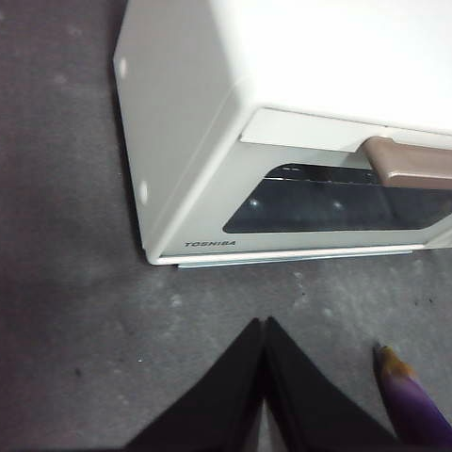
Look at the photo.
the oven @ (351, 104) left-right relation to gripper	Right.
fingertips to the oven @ (351, 104) along approach axis	0.11 metres.
